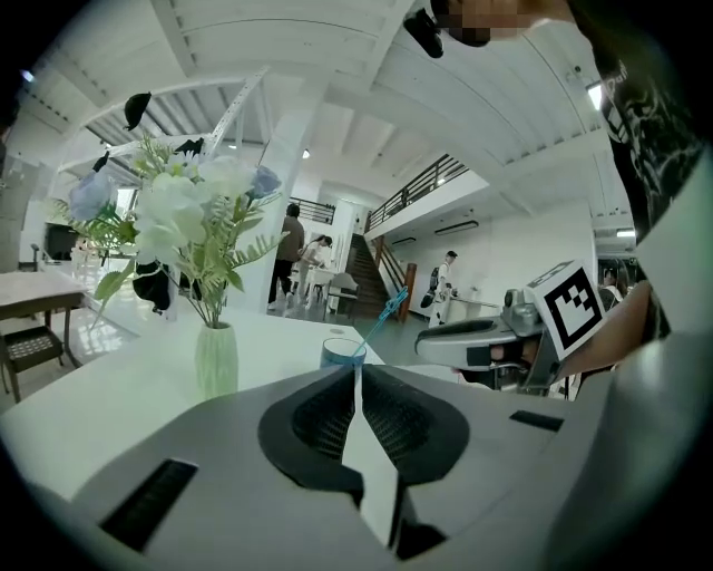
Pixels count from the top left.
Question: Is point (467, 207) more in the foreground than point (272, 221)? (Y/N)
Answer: N.

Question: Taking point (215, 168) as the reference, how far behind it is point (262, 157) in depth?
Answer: 81.5 centimetres.

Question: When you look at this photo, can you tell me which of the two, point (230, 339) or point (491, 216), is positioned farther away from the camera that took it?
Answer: Point (491, 216).

